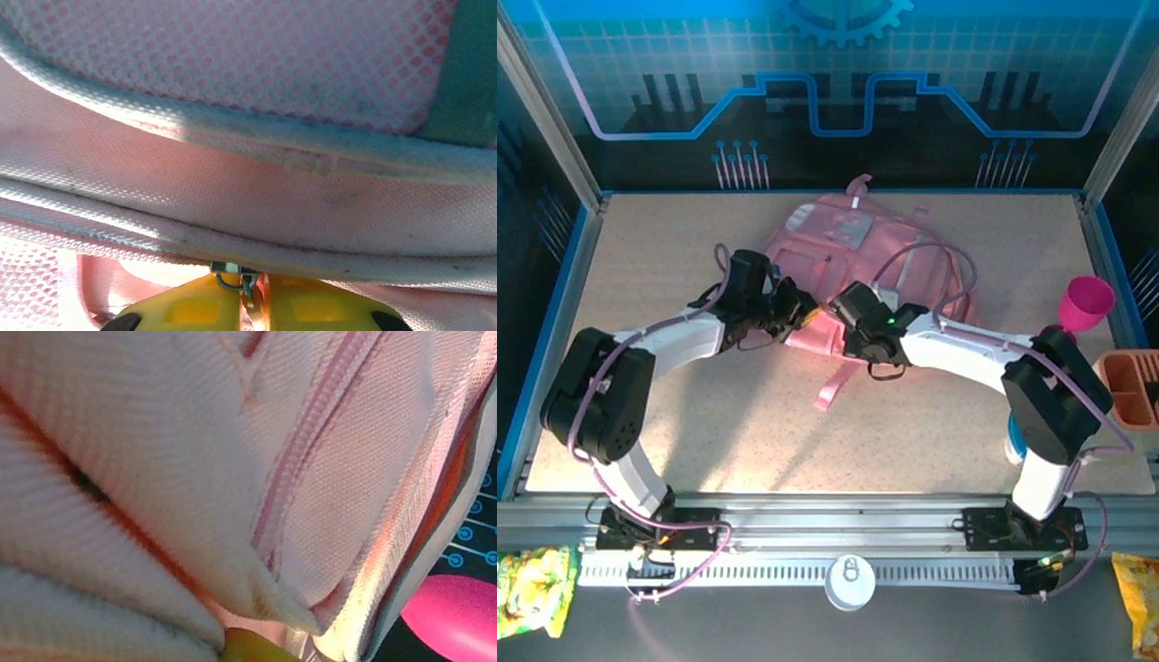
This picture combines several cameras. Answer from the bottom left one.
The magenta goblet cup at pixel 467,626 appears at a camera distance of 46 centimetres.
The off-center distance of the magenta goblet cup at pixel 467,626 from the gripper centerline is 24 centimetres to the right.
